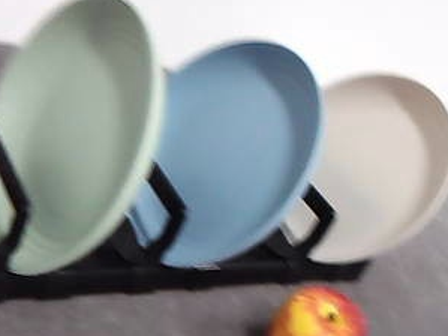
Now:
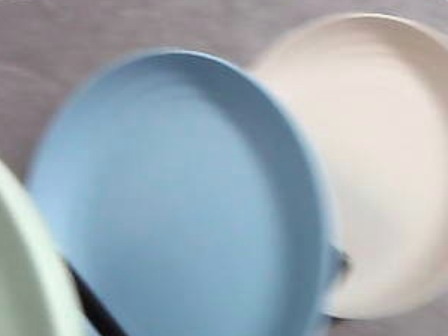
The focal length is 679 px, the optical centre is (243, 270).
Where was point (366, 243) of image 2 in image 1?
[353, 218]
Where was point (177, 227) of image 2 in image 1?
[222, 146]
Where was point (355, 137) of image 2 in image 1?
[359, 150]
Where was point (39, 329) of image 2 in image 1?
[134, 107]
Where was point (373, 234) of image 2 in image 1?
[359, 213]
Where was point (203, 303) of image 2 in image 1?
[227, 190]
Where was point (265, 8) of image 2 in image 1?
hidden
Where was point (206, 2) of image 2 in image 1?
hidden
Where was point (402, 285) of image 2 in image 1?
[372, 244]
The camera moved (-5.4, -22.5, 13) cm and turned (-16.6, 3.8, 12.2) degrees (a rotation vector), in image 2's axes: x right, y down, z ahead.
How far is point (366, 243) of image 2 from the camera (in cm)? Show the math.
Match in image 1: (353, 218)
Lens distortion: small
Corrected for the turn = (353, 218) rotated by (16.6, -3.8, -12.2) degrees = (277, -7)
Disparity in y = -7 - 243 = -250 px
Pixels from centre = -7 - 270 = -277 px
Depth = (focal length * move down - pixels from centre * move ahead) / disparity = (679 * (-22.5) - (-277) * 13) / (-250) = (-15277.5 - (-3601)) / (-250) = -11676.5 / (-250) = 46.7 cm
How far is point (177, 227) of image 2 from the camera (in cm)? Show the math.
Match in image 1: (222, 146)
Lens distortion: small
Corrected for the turn = (222, 146) rotated by (16.6, -3.8, -12.2) degrees = (121, -62)
Disparity in y = -62 - 227 = -289 px
Pixels from centre = -62 - 270 = -332 px
Depth = (focal length * move down - pixels from centre * move ahead) / disparity = (679 * (-22.5) - (-332) * 13) / (-289) = (-15277.5 - (-4316)) / (-289) = -10961.5 / (-289) = 37.9 cm
